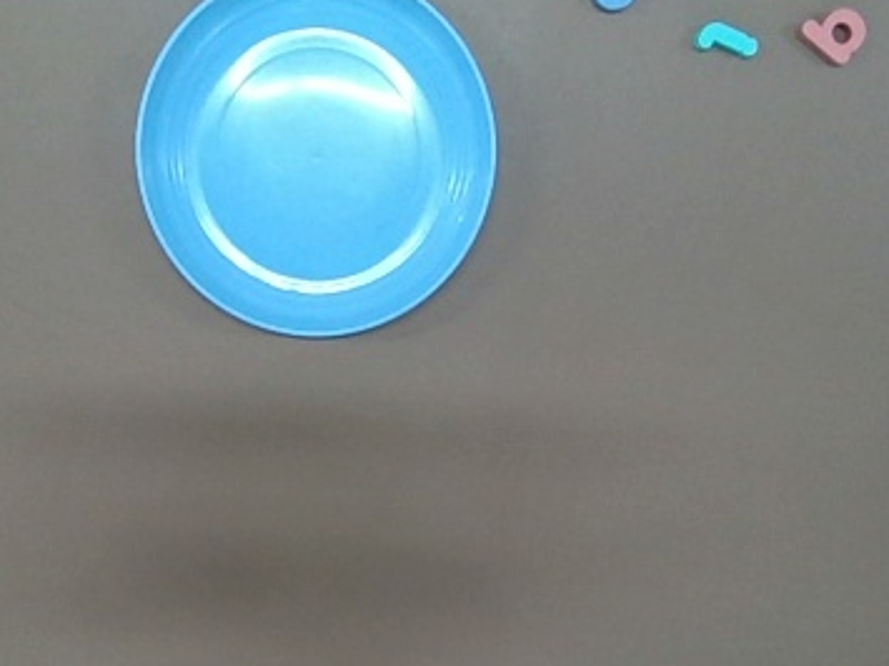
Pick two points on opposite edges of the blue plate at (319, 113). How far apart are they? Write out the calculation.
Actual size ≈ 19.7 cm
Opposite edges: (136, 148), (494, 148)
Size in pixels = 494 - 136 = 358 px
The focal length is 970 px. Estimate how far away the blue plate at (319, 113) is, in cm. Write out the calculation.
Depth = focal length * actual size / size in pixels = 970 * 19.7 / 358 = 53.4 cm
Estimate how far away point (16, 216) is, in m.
0.57
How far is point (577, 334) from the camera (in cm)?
58.1
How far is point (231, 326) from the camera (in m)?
0.58
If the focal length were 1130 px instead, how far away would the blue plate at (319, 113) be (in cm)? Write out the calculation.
Depth = focal length * actual size / size in pixels = 1130 * 19.7 / 358 = 62.2 cm
